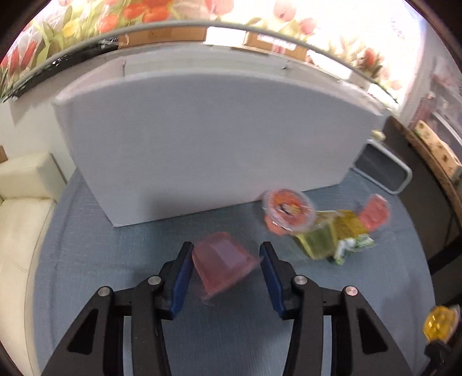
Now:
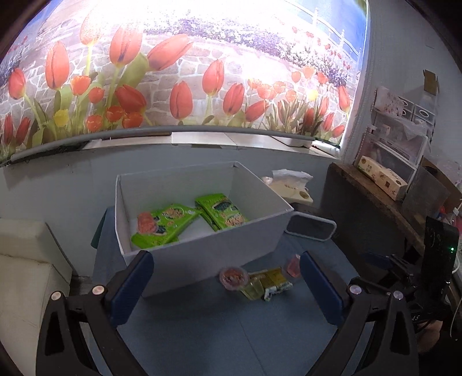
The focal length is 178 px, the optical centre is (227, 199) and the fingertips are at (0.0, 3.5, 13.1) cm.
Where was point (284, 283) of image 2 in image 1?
[364, 236]
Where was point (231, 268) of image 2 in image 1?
[286, 190]
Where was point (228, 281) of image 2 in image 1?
[281, 213]
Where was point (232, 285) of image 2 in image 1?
[289, 222]
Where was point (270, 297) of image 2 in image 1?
[344, 258]
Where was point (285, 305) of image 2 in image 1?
[366, 275]
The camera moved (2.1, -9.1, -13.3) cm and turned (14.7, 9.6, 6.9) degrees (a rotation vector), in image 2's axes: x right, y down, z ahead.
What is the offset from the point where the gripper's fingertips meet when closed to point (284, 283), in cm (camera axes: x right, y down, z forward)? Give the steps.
Same point in image 1: (364, 236)
Lens distortion: too large to triangulate
Depth by eye ~ 28.5 cm
Right of the camera ~ 10.3 cm
Down from the camera ~ 15.0 cm
From the fingertips = (right, down, depth) - fingertips = (10.3, 15.0, 28.5) - (0.0, 3.5, 13.1) = (10.3, 11.5, 15.4) cm
Between the fingers? no
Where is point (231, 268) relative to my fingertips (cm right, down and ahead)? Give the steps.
Same point in image 1: (286, 190)
Lens distortion: too large to triangulate
Depth by eye ~ 29.2 cm
Right of the camera ~ 0.7 cm
Down from the camera ~ 11.8 cm
From the fingertips = (right, down, depth) - fingertips = (0.7, 11.8, 29.2) - (0.0, 3.5, 13.1) = (0.7, 8.3, 16.1) cm
Between the fingers? no
